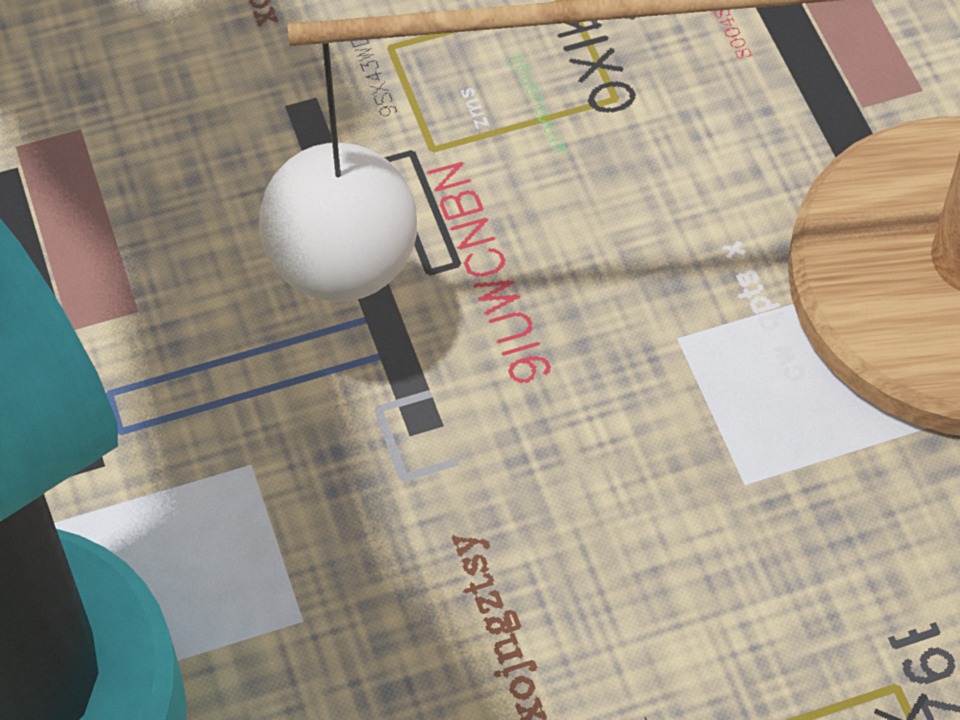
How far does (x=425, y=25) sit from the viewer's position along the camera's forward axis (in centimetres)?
50.2

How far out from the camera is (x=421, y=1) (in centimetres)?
67.7

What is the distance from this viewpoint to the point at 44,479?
0.418m

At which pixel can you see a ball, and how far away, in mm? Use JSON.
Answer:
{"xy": [338, 222], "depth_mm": 546}

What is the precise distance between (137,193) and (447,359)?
10.5 centimetres

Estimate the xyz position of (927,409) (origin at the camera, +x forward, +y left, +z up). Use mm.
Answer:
(588, -117, -13)

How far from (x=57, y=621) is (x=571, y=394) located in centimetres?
17.4

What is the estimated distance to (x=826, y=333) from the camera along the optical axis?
0.600 metres

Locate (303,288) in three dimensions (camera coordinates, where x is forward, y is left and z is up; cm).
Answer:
(56.0, 4.4, 1.8)

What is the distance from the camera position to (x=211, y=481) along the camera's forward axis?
0.590 meters

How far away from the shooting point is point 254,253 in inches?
24.76

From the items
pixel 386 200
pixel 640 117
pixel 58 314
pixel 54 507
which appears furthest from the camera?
pixel 640 117

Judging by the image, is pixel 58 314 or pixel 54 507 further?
pixel 54 507

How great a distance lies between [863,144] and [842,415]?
0.269 feet

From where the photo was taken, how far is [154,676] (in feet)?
1.717

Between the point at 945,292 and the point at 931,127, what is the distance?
2.20 inches

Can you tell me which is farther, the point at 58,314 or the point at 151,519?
the point at 151,519

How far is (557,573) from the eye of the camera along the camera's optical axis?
0.576 m
